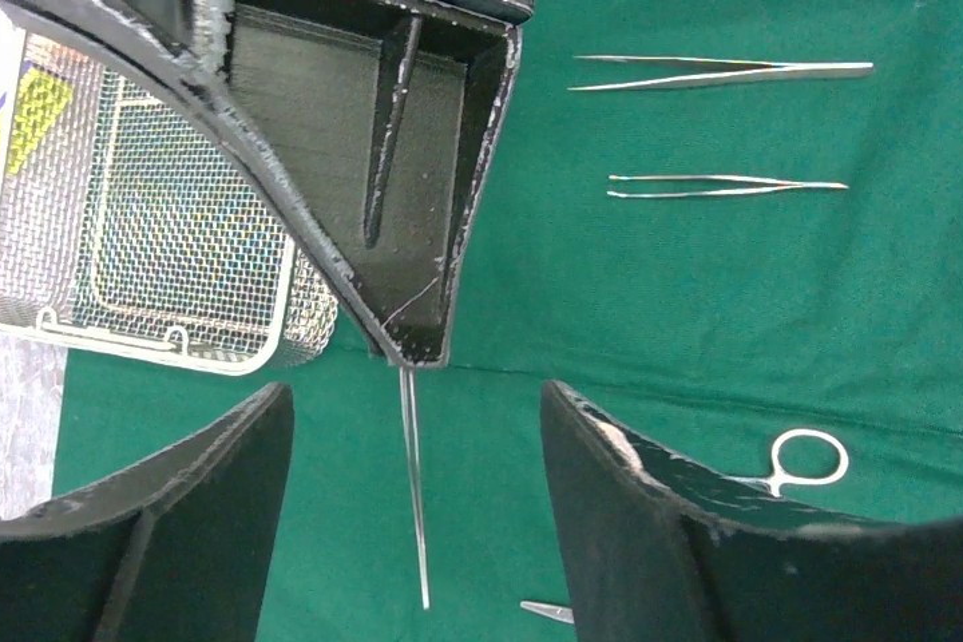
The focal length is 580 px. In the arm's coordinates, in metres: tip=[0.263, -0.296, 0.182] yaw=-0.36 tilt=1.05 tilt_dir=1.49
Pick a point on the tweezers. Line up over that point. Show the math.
Tweezers: at (726, 72)
Spot straight below the gripper: (554, 388)
Error right in the image ≈ 0.089 m
Error up in the image ≈ 0.151 m
Image right, in the arm's axes = (cos(yaw), sin(yaw)) = (cos(-0.36), sin(-0.36)) = (0.936, -0.352)
Image up, in the arm's axes = (-sin(yaw), cos(yaw)) = (0.352, 0.936)
Move = error right * image right + error up * image up = 0.089 * (0.936, -0.352) + 0.151 * (0.352, 0.936) = (0.136, 0.110) m
New position = tip + move = (0.263, -0.296) + (0.136, 0.110) = (0.399, -0.186) m
Distance to move = sqrt(0.136^2 + 0.110^2) = 0.175 m
Lined up before moving (within 0.02 m)? 0.175 >= 0.02, so no
